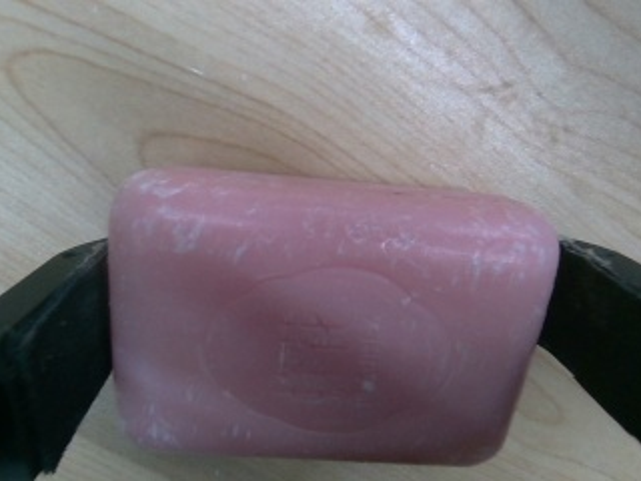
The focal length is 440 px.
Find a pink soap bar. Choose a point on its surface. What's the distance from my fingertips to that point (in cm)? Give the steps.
Where the fingertips would meet: at (342, 265), depth: about 11.2 cm
Pink soap bar: at (331, 303), depth: about 6.6 cm
Forward = object depth - fingertip depth = 6.6 - 11.2 = -4.6 cm
Right of the fingertips: about -0.5 cm
Down from the fingertips: about 0.3 cm
Distance = sqrt(forward^2 + right^2 + down^2) = sqrt((-4.6)^2 + (-0.5)^2 + 0.3^2) = 4.6 cm
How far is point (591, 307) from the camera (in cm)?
7.4
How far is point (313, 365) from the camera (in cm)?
7.0
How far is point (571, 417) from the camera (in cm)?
11.5
